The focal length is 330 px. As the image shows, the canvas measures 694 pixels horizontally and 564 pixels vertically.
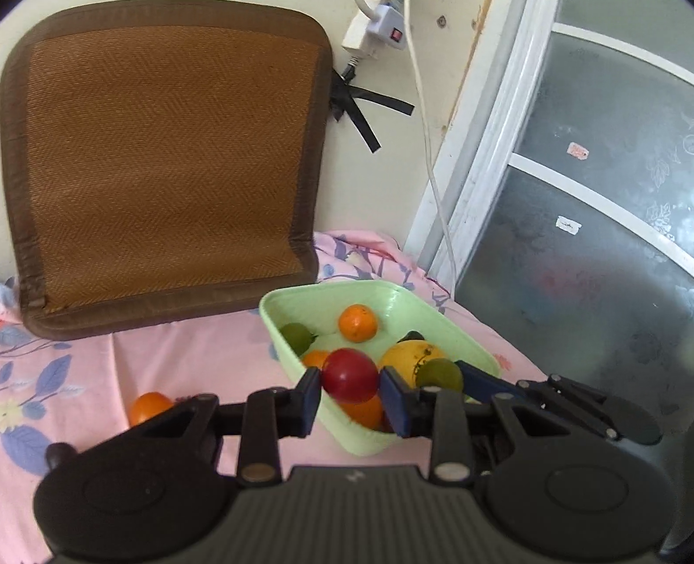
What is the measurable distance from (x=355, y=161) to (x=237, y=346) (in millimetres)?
316

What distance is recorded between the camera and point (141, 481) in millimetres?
47

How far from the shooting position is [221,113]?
0.966 feet

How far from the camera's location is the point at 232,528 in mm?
40

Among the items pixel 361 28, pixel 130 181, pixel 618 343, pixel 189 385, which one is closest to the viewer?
pixel 189 385

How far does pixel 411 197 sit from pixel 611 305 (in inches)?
15.44

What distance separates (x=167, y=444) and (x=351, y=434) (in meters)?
0.143

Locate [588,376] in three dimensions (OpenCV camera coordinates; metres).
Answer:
(0.385, 0.146, 0.403)

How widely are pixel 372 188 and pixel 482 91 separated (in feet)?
0.888

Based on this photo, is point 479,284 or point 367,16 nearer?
point 367,16

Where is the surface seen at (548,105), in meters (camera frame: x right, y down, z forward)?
(0.324, -0.292, 0.401)

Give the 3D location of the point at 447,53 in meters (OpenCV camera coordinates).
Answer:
(0.166, -0.389, 0.439)

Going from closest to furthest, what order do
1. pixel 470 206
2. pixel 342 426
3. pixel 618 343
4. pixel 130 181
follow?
pixel 342 426
pixel 130 181
pixel 618 343
pixel 470 206

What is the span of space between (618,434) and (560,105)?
494 mm

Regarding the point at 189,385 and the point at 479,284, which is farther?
the point at 479,284

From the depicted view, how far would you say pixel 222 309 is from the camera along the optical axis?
327mm

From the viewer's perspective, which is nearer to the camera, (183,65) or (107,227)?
(183,65)

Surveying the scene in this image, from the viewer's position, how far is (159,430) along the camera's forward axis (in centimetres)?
7.4

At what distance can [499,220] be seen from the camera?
1.654ft

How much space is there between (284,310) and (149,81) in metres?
0.264

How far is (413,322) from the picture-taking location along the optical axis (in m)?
0.341

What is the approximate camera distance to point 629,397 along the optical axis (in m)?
0.342

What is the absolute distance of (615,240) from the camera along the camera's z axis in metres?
0.354
